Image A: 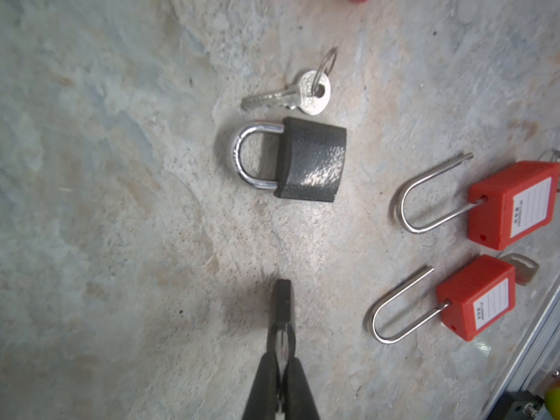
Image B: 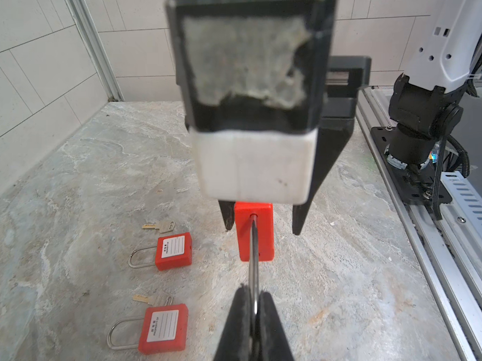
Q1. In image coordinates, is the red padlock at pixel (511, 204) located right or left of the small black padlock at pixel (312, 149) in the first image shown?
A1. Right.

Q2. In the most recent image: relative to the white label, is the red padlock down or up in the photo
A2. Up.

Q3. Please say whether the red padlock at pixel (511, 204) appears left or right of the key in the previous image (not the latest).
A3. Right.

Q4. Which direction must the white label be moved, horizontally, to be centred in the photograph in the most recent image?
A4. Right.

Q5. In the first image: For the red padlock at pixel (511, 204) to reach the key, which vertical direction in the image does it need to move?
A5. Up.

